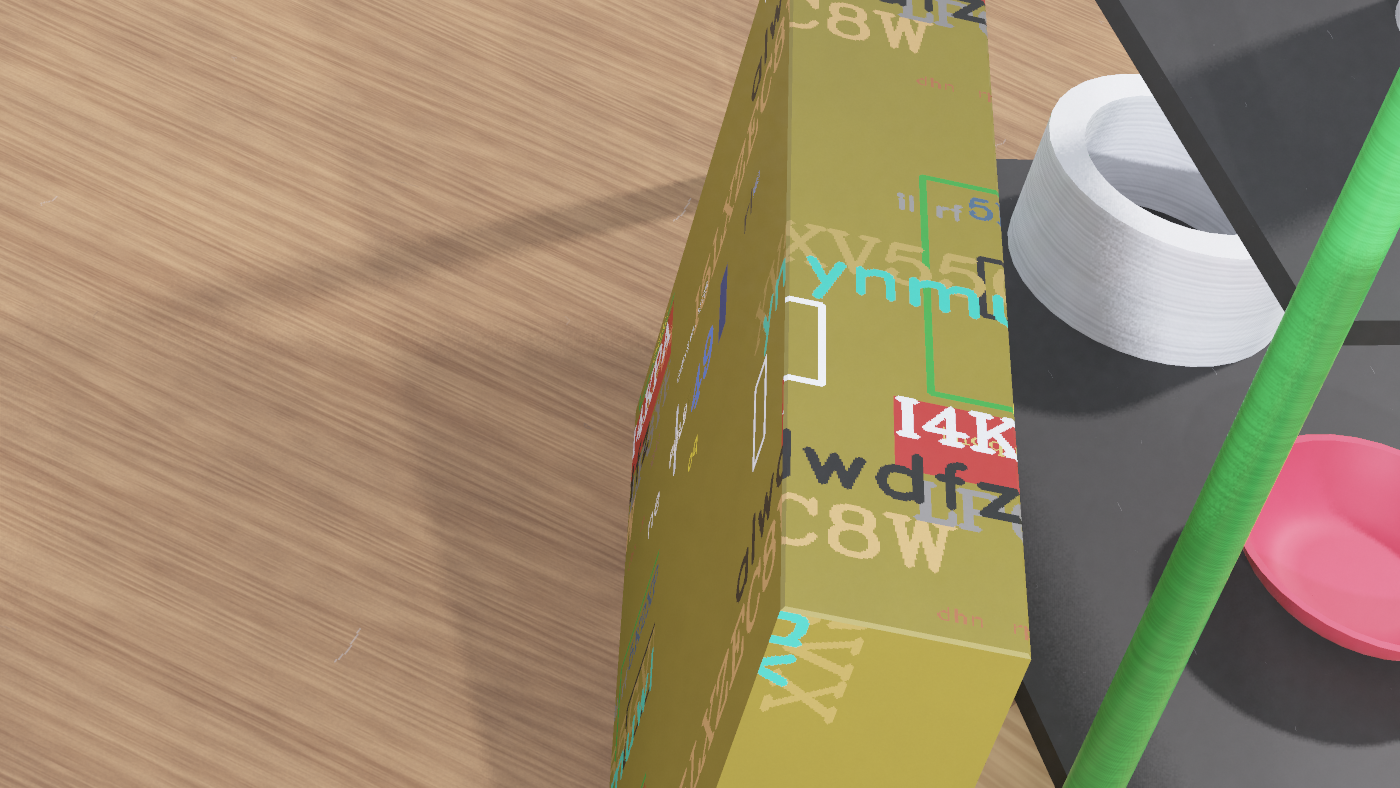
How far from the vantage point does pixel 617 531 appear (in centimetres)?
95.2

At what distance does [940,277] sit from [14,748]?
282 mm

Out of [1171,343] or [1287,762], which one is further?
[1171,343]

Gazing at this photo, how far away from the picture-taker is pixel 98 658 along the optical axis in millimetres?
864

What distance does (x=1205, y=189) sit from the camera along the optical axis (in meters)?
1.118

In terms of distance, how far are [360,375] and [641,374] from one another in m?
0.093

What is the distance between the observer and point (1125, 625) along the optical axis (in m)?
0.960

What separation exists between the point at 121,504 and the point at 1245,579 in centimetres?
35.1

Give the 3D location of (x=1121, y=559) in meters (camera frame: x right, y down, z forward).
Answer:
(0.132, 0.052, 0.982)

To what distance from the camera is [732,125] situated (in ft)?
2.941

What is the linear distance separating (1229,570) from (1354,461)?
8.18 inches

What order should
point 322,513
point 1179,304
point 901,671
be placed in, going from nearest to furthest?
point 901,671
point 322,513
point 1179,304

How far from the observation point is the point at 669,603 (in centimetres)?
82.5

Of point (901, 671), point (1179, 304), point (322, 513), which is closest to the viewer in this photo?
point (901, 671)

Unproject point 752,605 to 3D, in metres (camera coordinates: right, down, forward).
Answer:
(0.012, 0.047, 0.691)

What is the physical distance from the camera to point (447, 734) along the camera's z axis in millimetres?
874

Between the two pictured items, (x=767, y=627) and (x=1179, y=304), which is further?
(x=1179, y=304)

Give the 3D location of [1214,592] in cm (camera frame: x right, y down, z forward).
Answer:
(13.6, 5.3, 83.0)

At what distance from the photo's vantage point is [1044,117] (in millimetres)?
1177

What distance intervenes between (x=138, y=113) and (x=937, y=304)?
15.65 inches

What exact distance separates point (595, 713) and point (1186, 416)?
259 millimetres

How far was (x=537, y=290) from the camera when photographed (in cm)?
102.9

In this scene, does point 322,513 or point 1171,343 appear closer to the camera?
point 322,513
